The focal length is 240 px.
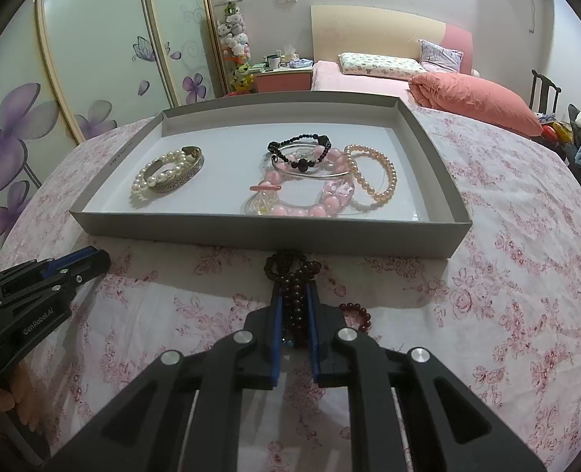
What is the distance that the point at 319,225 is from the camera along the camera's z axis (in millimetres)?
118

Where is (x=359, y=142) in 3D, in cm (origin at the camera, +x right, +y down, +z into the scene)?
(7.0, -9.4, 21.9)

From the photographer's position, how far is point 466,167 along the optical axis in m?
0.190

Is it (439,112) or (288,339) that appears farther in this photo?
(439,112)

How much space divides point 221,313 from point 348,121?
23.8 cm

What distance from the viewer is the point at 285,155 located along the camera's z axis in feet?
0.632

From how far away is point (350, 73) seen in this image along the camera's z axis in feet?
4.349

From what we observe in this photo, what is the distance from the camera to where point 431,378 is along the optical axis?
1.98 inches

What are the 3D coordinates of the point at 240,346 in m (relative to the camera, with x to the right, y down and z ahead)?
(-0.016, 0.036, 0.070)

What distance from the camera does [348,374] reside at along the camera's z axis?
6.2cm

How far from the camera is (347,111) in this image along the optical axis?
0.247 metres

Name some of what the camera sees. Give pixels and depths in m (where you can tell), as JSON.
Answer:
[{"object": "white pearl bracelet", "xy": [157, 175]}, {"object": "grey tray", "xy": [257, 229], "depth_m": 0.128}, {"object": "dark red bead strand", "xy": [294, 275]}, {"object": "black bead bracelet", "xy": [299, 151]}]

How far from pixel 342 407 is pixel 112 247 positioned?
8.17 inches

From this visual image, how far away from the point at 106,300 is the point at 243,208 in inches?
5.13

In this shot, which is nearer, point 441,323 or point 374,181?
point 441,323

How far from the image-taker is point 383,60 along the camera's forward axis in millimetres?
1317

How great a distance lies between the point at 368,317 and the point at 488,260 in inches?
4.05

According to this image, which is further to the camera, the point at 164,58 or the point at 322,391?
the point at 164,58
